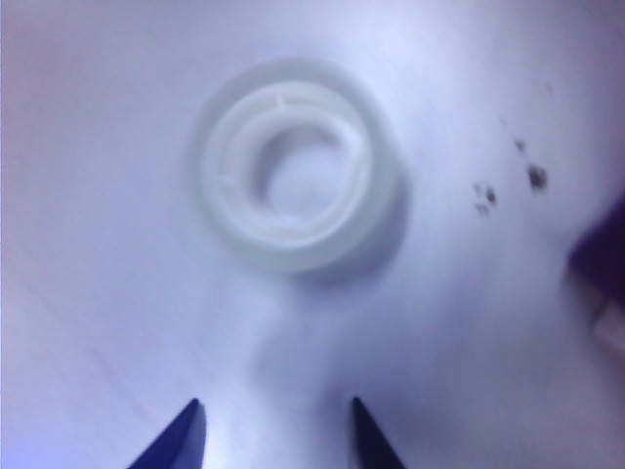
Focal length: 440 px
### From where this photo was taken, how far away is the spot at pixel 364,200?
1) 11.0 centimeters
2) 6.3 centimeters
1

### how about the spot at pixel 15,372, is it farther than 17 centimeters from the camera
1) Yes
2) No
2

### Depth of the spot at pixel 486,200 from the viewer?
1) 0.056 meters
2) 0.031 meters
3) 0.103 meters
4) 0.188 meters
3

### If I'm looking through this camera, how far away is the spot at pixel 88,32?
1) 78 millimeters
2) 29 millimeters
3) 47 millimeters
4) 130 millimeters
4

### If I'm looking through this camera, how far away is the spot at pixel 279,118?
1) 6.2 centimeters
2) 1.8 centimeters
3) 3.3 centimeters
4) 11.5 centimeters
4

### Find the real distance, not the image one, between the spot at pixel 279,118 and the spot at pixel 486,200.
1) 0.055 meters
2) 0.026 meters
1

